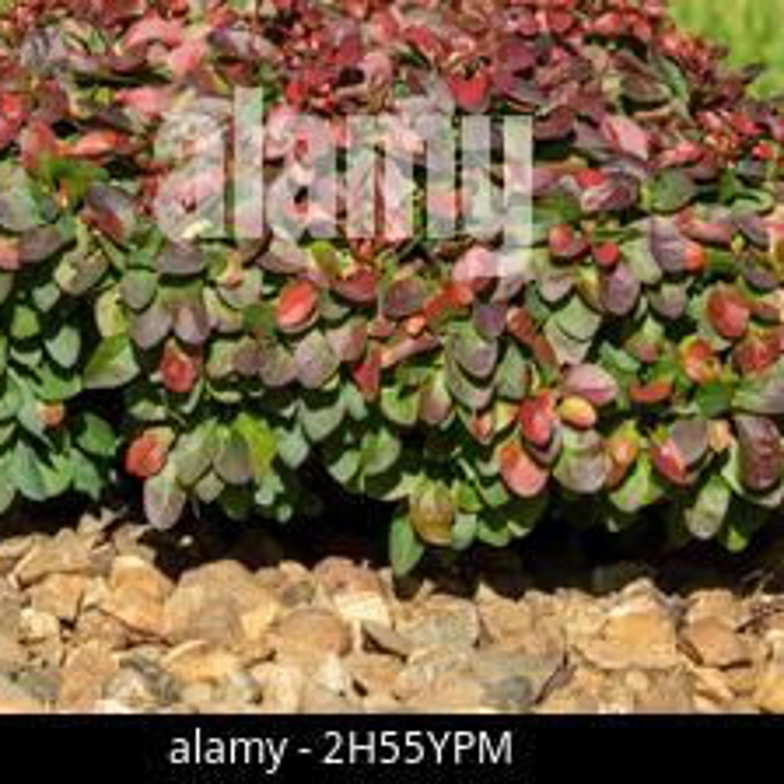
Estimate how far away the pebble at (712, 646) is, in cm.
311.5
